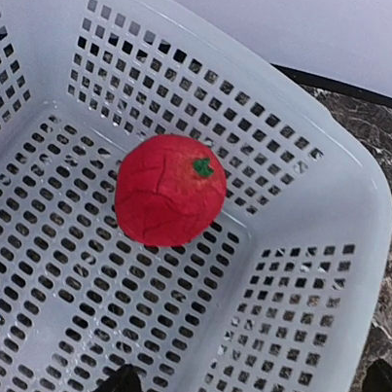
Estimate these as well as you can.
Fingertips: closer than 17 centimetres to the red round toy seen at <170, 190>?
yes

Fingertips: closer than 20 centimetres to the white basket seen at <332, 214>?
yes

